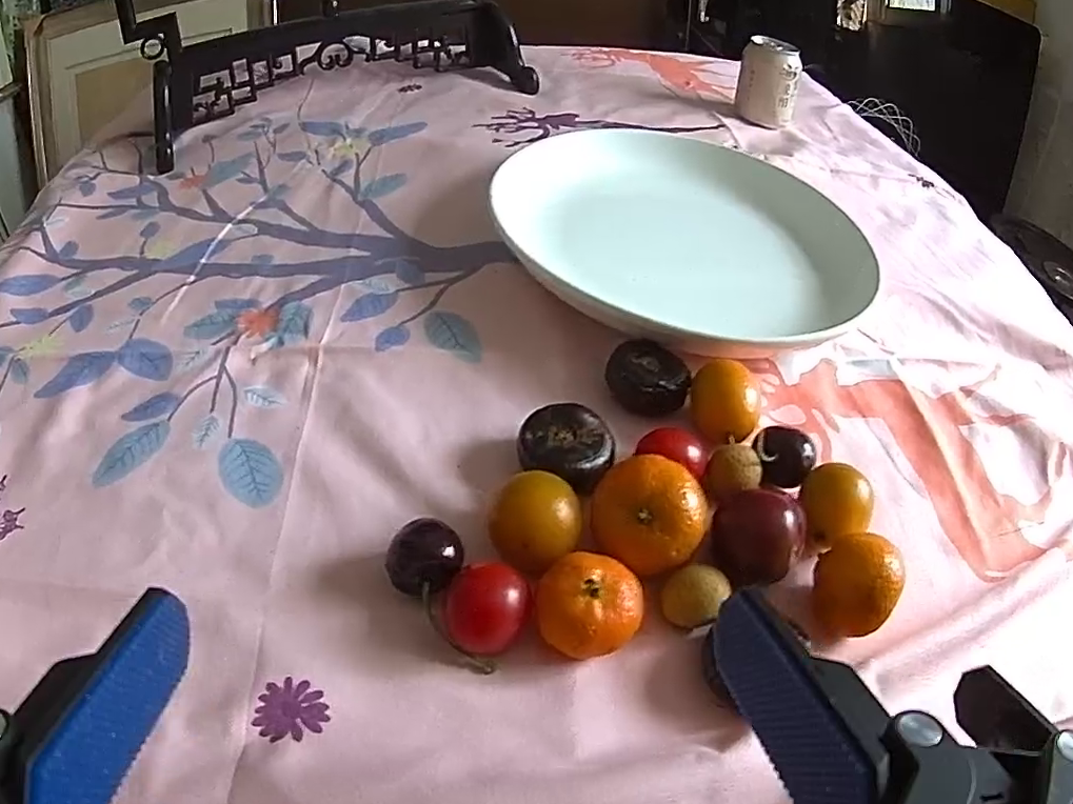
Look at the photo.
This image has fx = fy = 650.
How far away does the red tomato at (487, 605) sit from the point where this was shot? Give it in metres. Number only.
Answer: 0.207
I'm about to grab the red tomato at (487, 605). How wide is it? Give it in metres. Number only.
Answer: 0.029
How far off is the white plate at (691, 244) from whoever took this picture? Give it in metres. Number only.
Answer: 0.392
